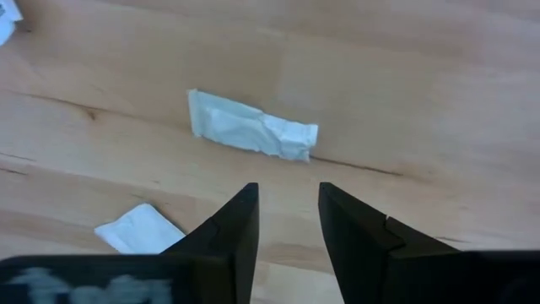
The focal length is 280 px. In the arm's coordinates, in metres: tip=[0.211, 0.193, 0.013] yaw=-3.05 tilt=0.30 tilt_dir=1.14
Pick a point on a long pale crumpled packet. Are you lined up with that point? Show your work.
Long pale crumpled packet: at (252, 131)
Spot straight below the gripper: (298, 162)
Gap right in the image ≈ -0.021 m
Gap up in the image ≈ 0.017 m
Image right, in the arm's axes = (cos(yaw), sin(yaw)) = (cos(-3.05), sin(-3.05)) = (-0.996, -0.091)
Image up, in the arm's axes = (-sin(yaw), cos(yaw)) = (0.091, -0.996)
Move = gap right * image right + gap up * image up = -0.021 * (-0.996, -0.091) + 0.017 * (0.091, -0.996) = (0.022, -0.015) m
New position = tip + move = (0.211, 0.193) + (0.022, -0.015) = (0.233, 0.178) m
Distance to move = sqrt(0.022^2 + (-0.015)^2) = 0.027 m
Lined up (within 0.02 m)? 0.027 >= 0.02, so no
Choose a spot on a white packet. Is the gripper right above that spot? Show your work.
White packet: at (138, 228)
Spot straight below the gripper: (298, 162)
Gap right in the image ≈ -0.096 m
Gap up in the image ≈ -0.061 m
Image right, in the arm's axes = (cos(yaw), sin(yaw)) = (cos(-3.05), sin(-3.05)) = (-0.996, -0.091)
Image up, in the arm's axes = (-sin(yaw), cos(yaw)) = (0.091, -0.996)
Move = gap right * image right + gap up * image up = -0.096 * (-0.996, -0.091) + (-0.061) * (0.091, -0.996) = (0.090, 0.069) m
New position = tip + move = (0.211, 0.193) + (0.090, 0.069) = (0.301, 0.262) m
Distance to move = sqrt(0.090^2 + 0.069^2) = 0.113 m
Lined up (within 0.02 m)? 0.113 >= 0.02, so no
